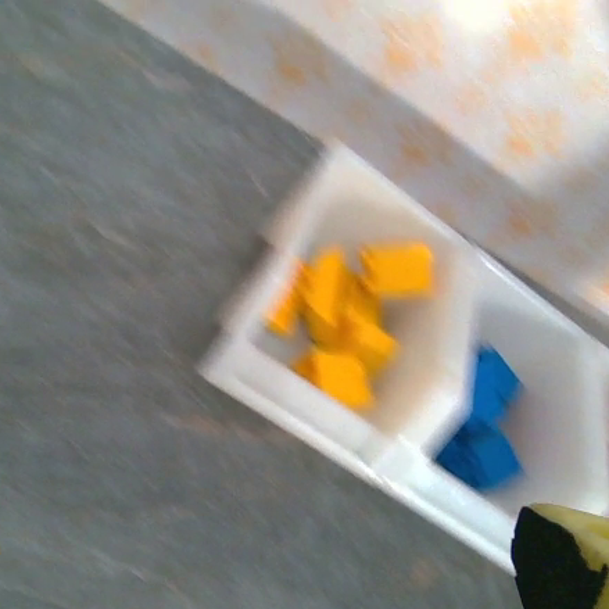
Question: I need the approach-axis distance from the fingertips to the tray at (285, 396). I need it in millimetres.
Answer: 184 mm

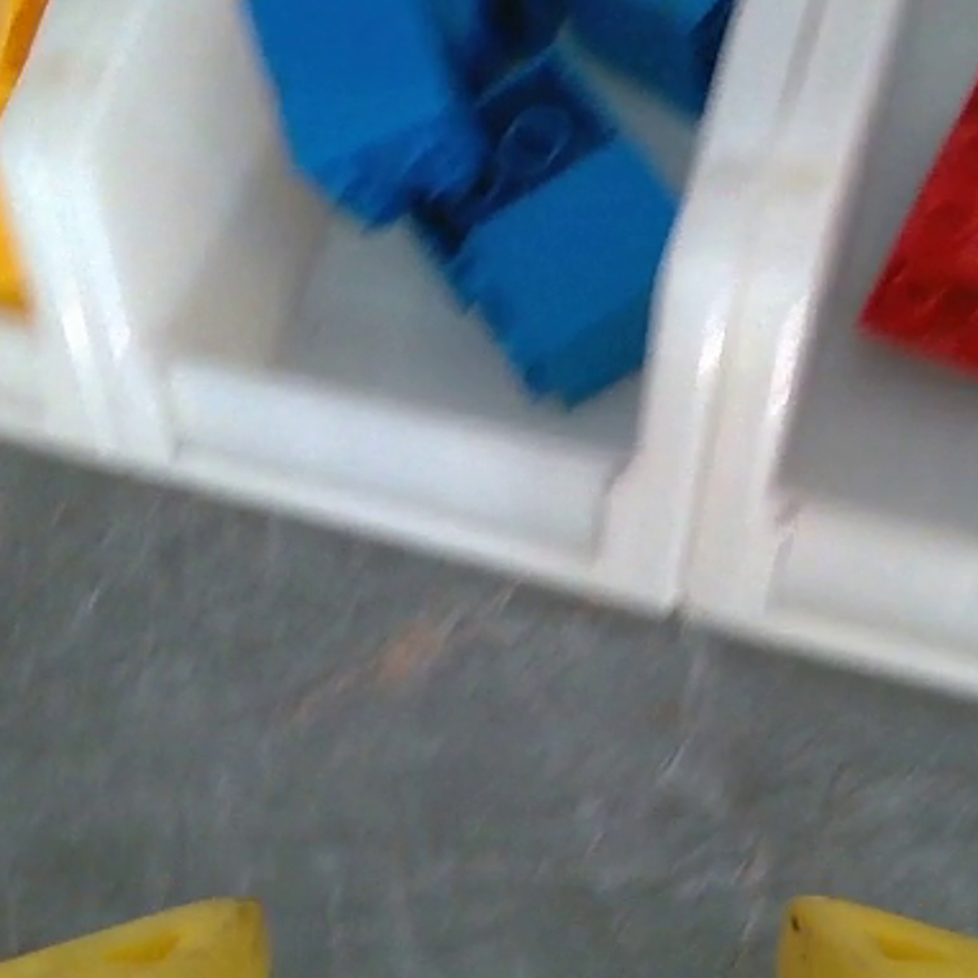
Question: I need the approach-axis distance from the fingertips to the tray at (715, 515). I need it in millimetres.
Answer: 82 mm

